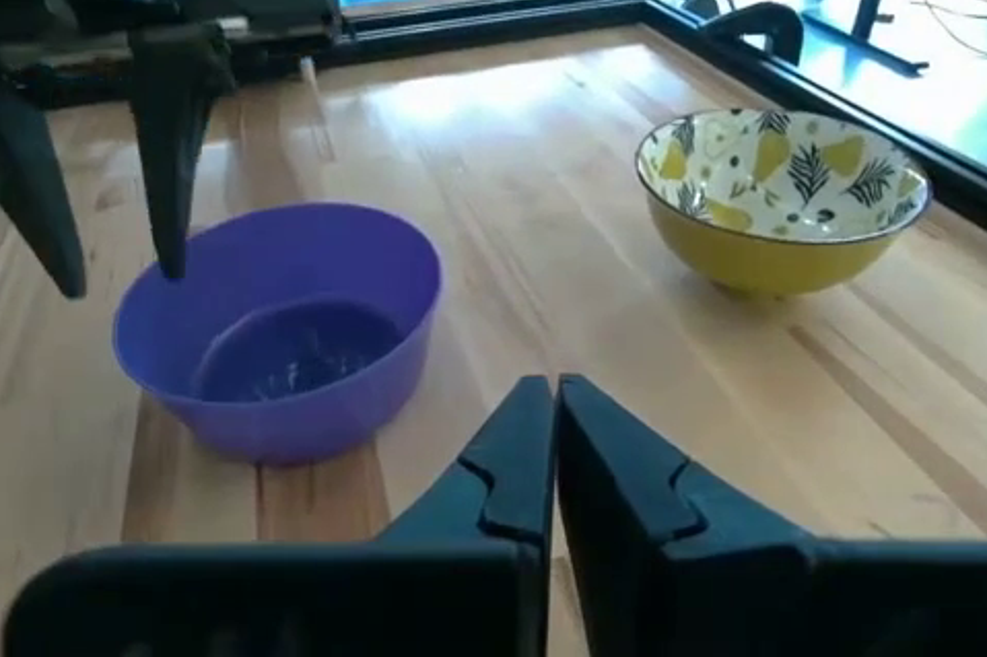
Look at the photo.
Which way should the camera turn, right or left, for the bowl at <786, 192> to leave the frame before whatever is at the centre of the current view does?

left

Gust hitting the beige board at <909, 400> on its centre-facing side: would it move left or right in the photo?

right

